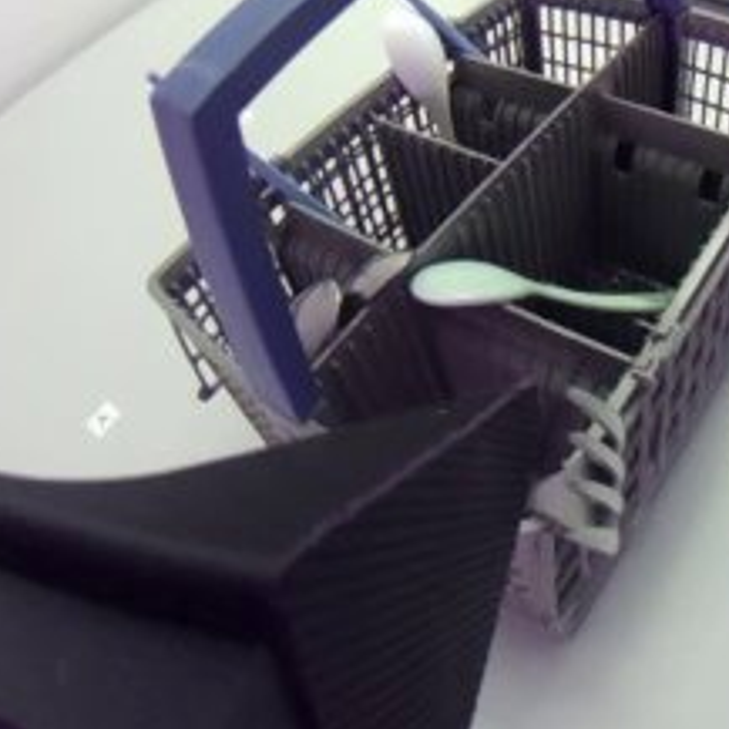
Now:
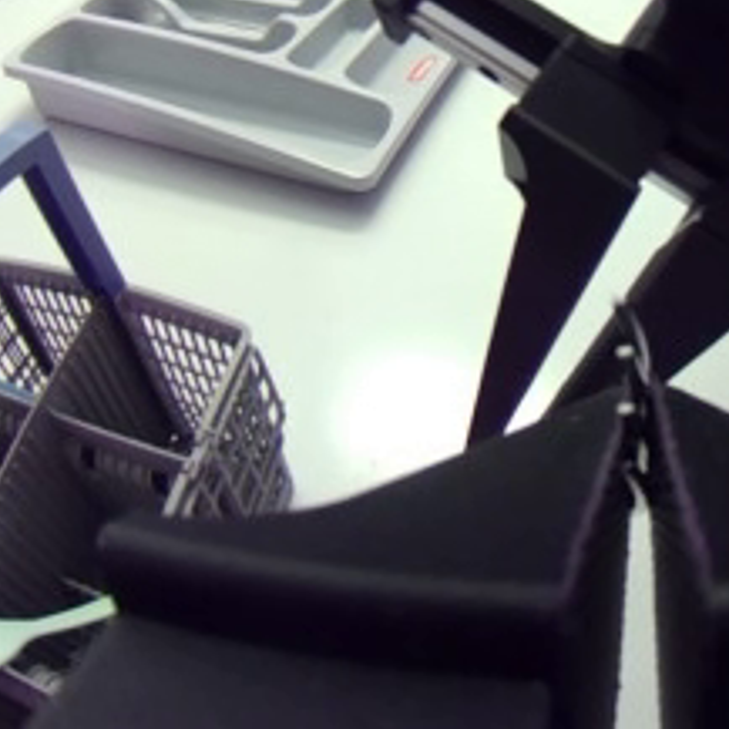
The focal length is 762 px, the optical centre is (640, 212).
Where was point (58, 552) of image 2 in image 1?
[567, 234]
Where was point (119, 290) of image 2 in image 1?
[682, 12]
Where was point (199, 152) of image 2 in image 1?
out of view
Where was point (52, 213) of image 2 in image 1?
out of view
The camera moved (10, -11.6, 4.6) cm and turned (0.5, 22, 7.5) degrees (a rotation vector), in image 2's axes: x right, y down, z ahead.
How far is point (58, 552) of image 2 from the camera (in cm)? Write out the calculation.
Match in image 1: (567, 234)
Lens distortion: too large to triangulate
Depth by eye ≈ 21.9 cm
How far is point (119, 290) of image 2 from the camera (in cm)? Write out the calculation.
Match in image 1: (682, 12)
Lens distortion: too large to triangulate
Depth by eye ≈ 26.2 cm
